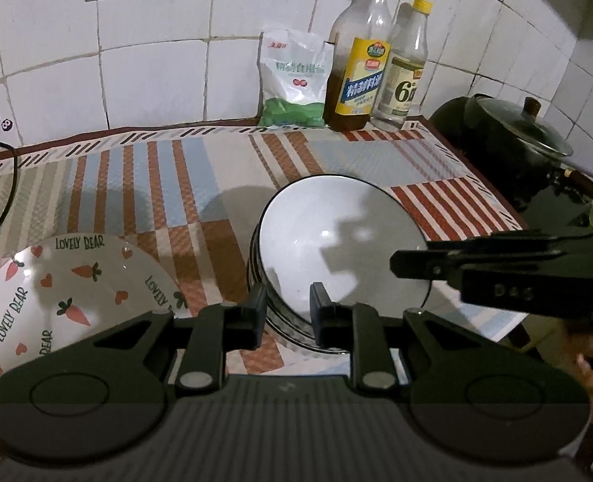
line length the carrot-and-heart plate @ <65, 293> to pixel <430, 299> (m) = 0.344
Distance (pixel <454, 70>, the salt bag @ <292, 80>) (m) = 0.403
camera distance difference the salt bag @ <292, 80> vs the carrot-and-heart plate @ <65, 293> (m) = 0.209
farther of pixel <63, 158> and pixel <357, 257> = pixel <63, 158>
farther from camera (pixel <454, 70> vs pixel <29, 158>) = pixel <454, 70>
pixel <357, 257> / pixel <63, 158> distance (m) = 0.398
pixel <212, 329> depth (from camera) (m) = 0.086
